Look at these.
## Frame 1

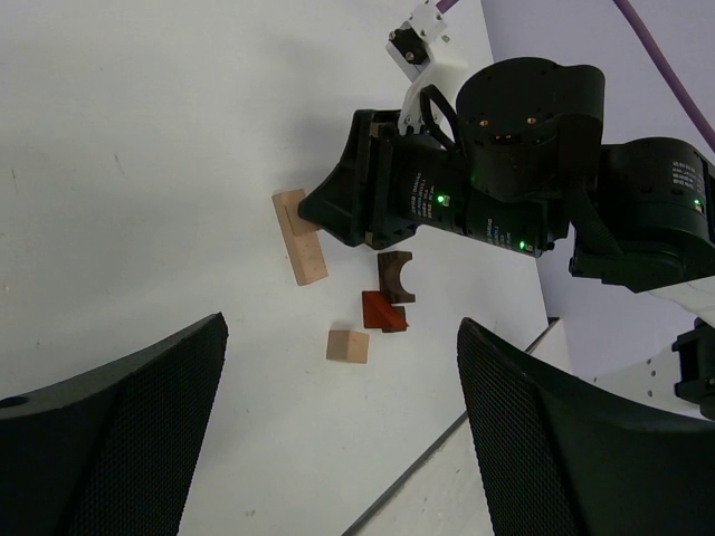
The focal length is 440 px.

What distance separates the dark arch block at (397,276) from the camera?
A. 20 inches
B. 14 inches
A.
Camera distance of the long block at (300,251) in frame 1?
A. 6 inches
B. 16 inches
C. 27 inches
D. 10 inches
B.
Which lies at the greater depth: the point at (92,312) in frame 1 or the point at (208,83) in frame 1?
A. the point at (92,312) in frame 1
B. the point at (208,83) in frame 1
B.
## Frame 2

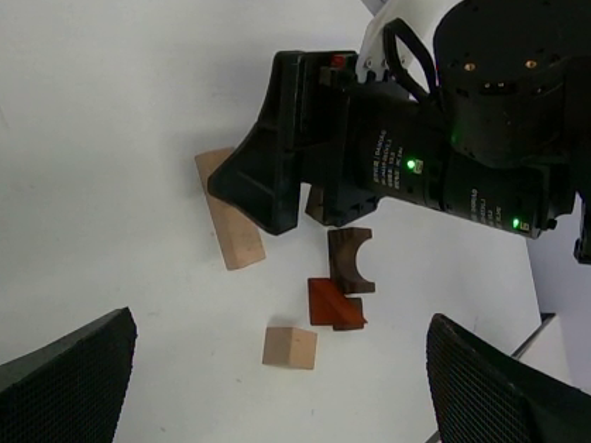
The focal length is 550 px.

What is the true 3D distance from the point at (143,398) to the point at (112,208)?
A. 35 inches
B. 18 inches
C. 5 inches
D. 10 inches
C.
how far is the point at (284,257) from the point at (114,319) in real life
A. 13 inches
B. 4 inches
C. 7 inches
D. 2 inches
A.
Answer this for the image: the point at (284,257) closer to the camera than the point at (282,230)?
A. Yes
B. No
B.
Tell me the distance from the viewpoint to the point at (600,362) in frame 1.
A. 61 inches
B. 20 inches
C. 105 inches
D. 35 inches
D.
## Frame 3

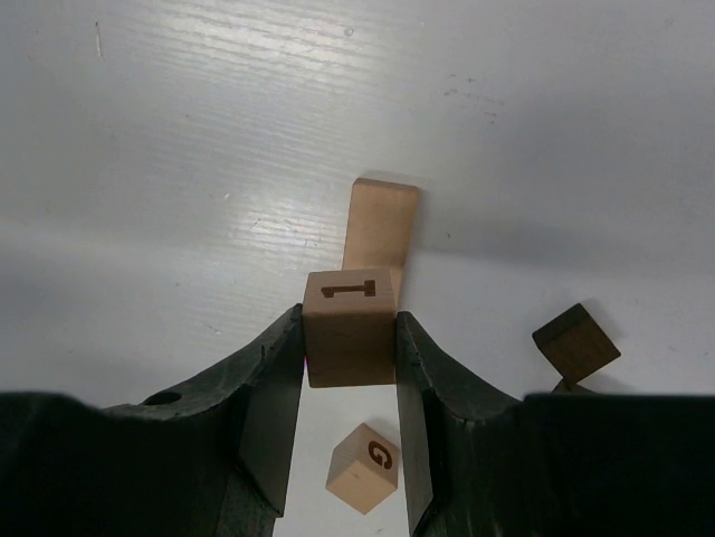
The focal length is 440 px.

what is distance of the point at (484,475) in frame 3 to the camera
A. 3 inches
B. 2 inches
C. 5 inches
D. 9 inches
B.
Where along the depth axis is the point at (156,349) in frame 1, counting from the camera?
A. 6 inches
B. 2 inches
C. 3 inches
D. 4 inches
D.
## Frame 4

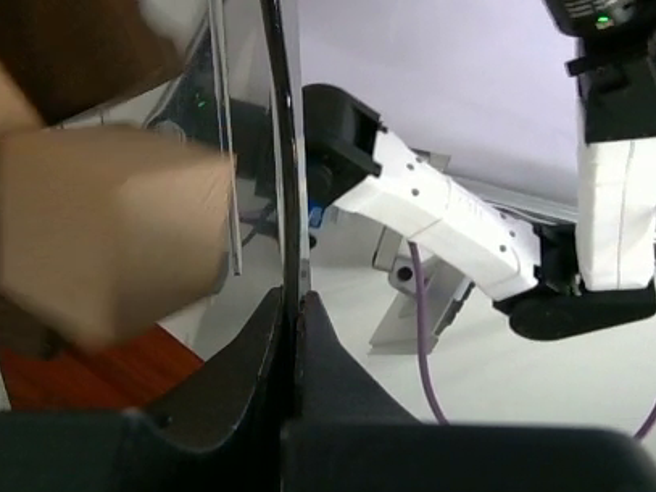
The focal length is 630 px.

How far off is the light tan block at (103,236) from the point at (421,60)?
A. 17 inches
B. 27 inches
B.
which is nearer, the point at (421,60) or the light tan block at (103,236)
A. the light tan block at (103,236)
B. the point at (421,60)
A.
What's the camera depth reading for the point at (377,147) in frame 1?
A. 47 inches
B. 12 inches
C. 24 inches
B.
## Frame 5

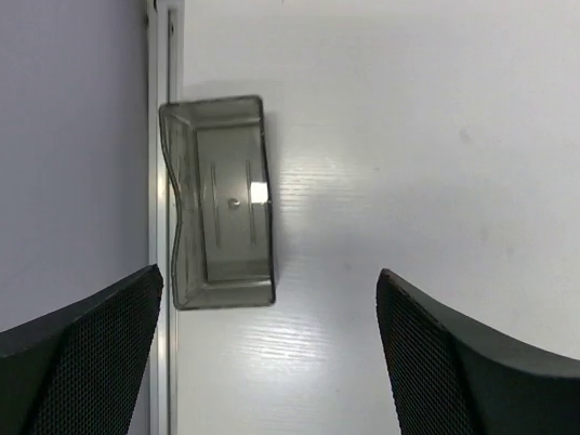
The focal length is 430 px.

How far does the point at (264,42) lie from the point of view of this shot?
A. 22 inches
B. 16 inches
B.
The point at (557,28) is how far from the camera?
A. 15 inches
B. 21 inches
A.
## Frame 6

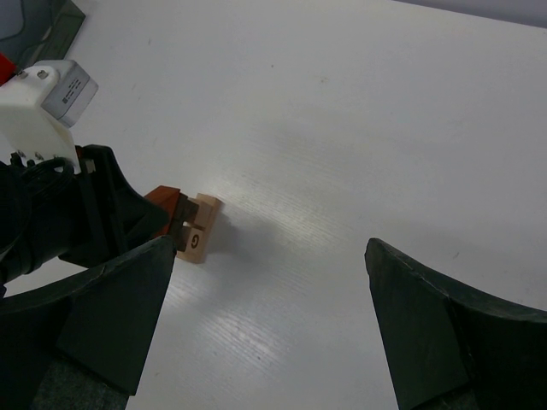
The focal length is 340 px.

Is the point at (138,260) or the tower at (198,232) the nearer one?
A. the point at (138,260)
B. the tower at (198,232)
A.
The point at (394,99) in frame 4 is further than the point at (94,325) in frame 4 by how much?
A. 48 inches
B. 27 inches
B.
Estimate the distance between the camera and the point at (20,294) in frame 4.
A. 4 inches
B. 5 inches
B.
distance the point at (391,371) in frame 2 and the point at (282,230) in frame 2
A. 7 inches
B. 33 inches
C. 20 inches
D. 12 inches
D.
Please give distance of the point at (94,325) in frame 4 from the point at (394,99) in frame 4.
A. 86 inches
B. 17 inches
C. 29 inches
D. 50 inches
C.
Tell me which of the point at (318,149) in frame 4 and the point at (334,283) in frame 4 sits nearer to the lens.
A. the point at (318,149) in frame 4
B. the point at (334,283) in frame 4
A.
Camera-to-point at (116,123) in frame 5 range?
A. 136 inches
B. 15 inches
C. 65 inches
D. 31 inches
B.
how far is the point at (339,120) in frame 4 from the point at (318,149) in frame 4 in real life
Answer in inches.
1 inch.
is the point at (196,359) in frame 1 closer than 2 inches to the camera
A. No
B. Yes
A.
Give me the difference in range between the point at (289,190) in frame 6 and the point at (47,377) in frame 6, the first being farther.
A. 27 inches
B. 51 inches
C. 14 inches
C.
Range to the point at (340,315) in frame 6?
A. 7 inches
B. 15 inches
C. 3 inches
B.
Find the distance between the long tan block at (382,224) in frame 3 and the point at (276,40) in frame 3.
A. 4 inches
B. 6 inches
A.
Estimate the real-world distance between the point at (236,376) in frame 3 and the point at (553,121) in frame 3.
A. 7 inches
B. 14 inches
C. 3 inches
A.
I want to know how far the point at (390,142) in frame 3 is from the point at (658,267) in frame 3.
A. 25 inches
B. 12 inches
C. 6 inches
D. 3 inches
C.
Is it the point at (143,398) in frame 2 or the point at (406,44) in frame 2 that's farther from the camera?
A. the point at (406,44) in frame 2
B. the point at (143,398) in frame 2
B.
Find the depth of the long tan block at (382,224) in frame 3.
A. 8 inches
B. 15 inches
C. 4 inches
A.
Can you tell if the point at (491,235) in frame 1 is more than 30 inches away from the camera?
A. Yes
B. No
B.
